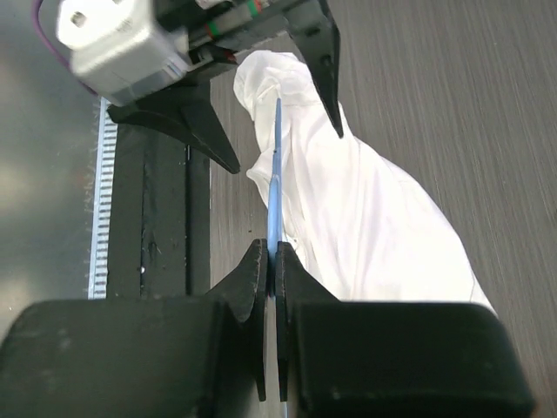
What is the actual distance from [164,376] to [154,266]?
1.487 ft

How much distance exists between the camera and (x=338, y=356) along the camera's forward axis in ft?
0.123

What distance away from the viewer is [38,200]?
47.3 centimetres

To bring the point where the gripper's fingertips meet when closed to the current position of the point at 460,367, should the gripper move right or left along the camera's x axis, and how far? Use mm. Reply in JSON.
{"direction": "right", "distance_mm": 19}

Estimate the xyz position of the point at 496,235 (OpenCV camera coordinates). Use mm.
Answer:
(311, 39, 484)

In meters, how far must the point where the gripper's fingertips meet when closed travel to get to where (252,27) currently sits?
0.114

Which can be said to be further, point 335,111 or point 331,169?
point 331,169

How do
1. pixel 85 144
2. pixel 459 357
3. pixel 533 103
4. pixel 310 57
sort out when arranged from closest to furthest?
pixel 459 357
pixel 310 57
pixel 85 144
pixel 533 103

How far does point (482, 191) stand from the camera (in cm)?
50.1

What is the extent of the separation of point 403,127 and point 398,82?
8.0cm

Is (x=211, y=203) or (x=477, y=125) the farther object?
(x=477, y=125)

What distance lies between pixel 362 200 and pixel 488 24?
40.8cm

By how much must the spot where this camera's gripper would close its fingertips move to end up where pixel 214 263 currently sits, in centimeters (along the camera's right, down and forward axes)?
(-8.5, 5.6, 31.1)

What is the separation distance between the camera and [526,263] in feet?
1.561

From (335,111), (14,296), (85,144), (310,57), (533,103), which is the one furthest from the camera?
(533,103)

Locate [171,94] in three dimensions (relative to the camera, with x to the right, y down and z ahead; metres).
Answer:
(-0.075, -0.079, 0.235)

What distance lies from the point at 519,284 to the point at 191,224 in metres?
0.463

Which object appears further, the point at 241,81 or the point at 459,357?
the point at 241,81

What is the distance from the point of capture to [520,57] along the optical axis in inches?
22.17

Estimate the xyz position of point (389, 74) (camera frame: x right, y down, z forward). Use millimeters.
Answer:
(176, -216, 545)

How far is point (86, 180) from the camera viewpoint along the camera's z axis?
1.580 ft

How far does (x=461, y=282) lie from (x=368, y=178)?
178mm

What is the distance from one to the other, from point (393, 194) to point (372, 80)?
20.0cm

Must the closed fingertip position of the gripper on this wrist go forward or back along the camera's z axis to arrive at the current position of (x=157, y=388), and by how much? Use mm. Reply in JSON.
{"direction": "back", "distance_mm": 117}

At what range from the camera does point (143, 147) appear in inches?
19.48

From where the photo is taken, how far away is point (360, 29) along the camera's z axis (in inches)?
22.26

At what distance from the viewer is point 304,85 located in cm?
49.5
